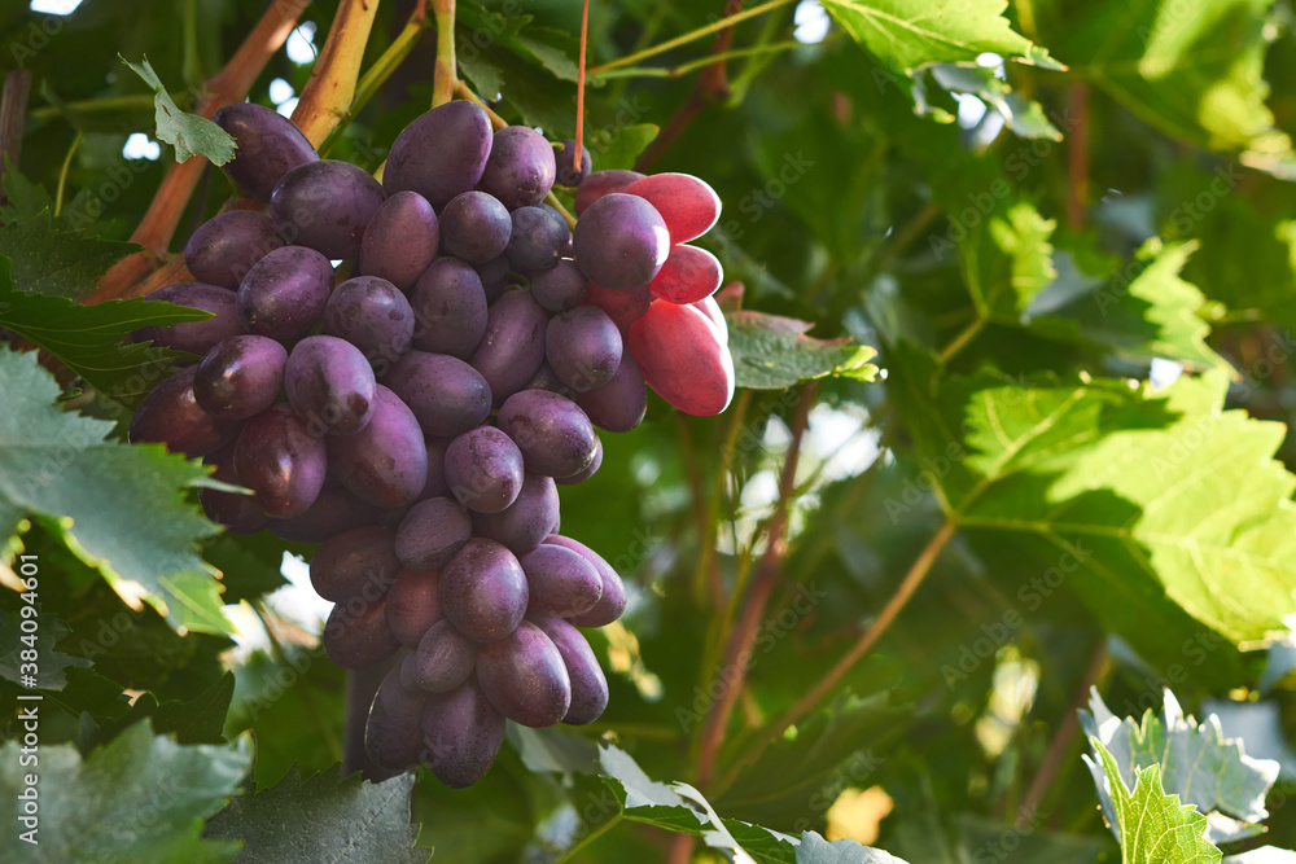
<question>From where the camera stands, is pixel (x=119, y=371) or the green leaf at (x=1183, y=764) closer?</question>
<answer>Comparing how far pixel (x=119, y=371) and the green leaf at (x=1183, y=764) are from the camera, the nearer is pixel (x=119, y=371).</answer>
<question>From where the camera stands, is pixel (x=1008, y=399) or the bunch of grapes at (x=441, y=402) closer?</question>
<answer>Comparing how far pixel (x=1008, y=399) and the bunch of grapes at (x=441, y=402) are from the camera, the nearer is the bunch of grapes at (x=441, y=402).</answer>
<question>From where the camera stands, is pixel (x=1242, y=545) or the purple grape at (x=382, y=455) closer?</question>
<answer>Comparing how far pixel (x=1242, y=545) and the purple grape at (x=382, y=455) are from the camera, the nearer is the purple grape at (x=382, y=455).</answer>
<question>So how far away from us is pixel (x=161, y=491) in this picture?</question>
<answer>Measured from the camera, pixel (x=161, y=491) is 33 cm away.</answer>
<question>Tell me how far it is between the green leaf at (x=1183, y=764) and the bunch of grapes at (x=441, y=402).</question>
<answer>Measured point to point, the green leaf at (x=1183, y=764) and the bunch of grapes at (x=441, y=402) are 28 cm apart.</answer>
